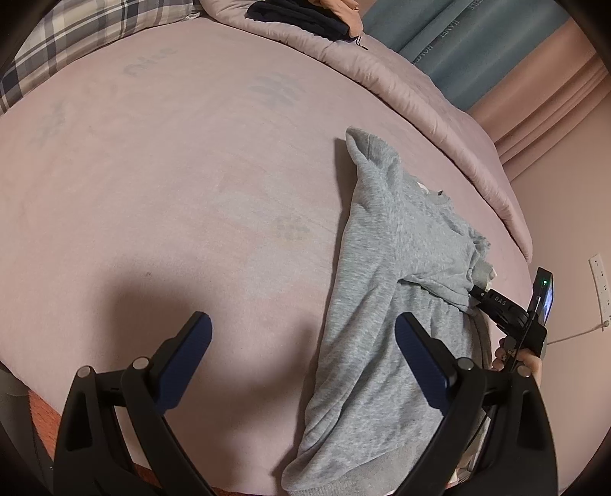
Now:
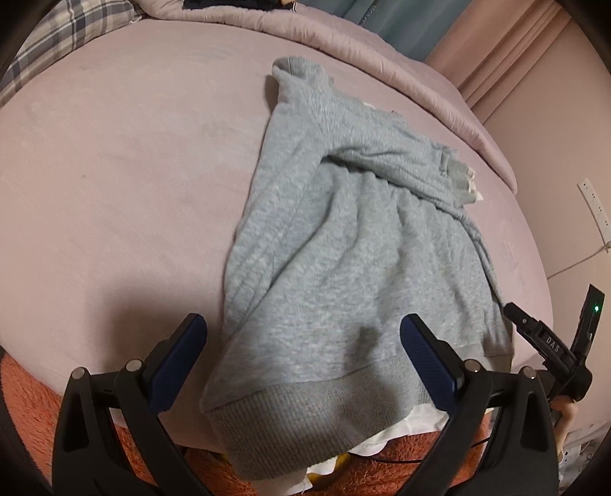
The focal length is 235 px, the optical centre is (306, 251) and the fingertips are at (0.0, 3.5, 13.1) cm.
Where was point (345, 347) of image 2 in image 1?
[374, 442]
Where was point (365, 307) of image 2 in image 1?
[392, 416]
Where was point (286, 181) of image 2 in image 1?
[365, 331]
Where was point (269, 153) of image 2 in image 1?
[347, 279]
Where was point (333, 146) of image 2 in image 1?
[401, 276]
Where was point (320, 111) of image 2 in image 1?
[397, 232]
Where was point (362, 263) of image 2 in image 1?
[398, 384]
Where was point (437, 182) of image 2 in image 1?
[464, 289]
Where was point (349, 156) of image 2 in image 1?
[409, 278]
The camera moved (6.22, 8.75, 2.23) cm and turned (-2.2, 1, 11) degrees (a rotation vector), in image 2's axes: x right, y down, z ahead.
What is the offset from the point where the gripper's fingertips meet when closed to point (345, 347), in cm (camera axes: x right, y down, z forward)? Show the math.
Match in image 1: (374, 442)
Lens distortion: too large to triangulate
Depth ≈ 12.8 cm
Right of the camera ≈ 2.3 cm
Down from the camera ≈ 5.6 cm
From the fingertips = (right, down, depth) − fingertips = (2.3, 5.6, 12.8) − (0.0, 3.5, 13.1) = (2.3, 2.1, -0.3) cm
Between the fingers? no
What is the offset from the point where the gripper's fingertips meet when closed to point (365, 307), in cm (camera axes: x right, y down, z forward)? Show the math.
Match in image 1: (392, 416)
Lens distortion: too large to triangulate
Depth ≈ 14.7 cm
Right of the camera ≈ 3.9 cm
Down from the camera ≈ 3.7 cm
From the fingertips = (right, down, depth) − fingertips = (3.9, 3.7, 14.7) − (0.0, 3.5, 13.1) = (3.9, 0.2, 1.6) cm
Between the fingers? maybe
